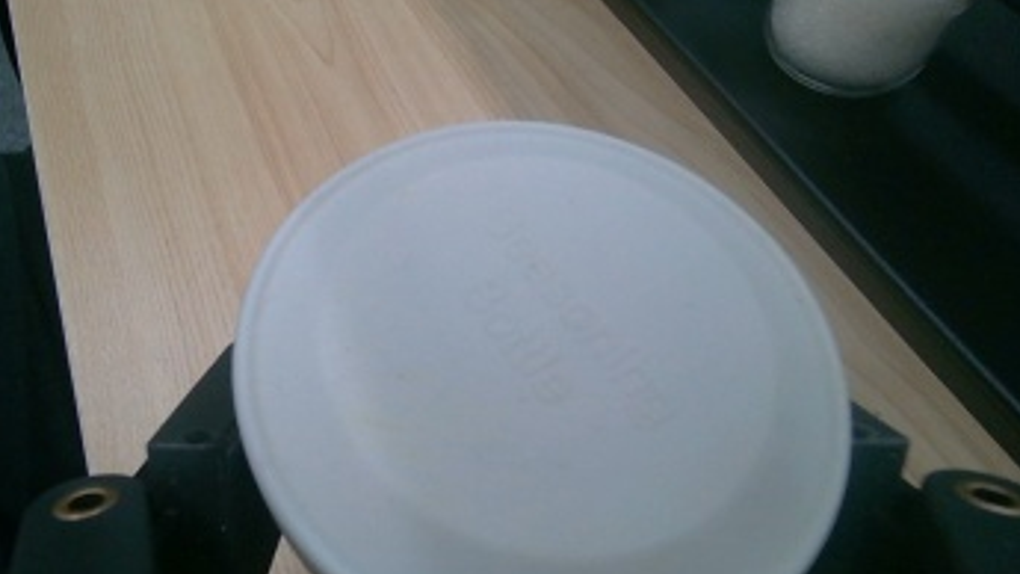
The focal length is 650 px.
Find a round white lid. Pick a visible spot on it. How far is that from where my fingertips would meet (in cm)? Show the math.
Where the fingertips would meet: at (478, 360), depth ≈ 11.2 cm
Round white lid: at (539, 392), depth ≈ 7.1 cm
Ahead = object depth - fingertip depth = 7.1 - 11.2 = -4.1 cm
Right of the fingertips ≈ 0.3 cm
Down from the fingertips ≈ 0.1 cm
Distance = √(ahead² + right² + down²) = √((-4.1)² + 0.3² + 0.1²) = 4.1 cm
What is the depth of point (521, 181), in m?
0.08
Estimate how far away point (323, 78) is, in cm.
29.3
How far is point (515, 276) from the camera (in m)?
0.08
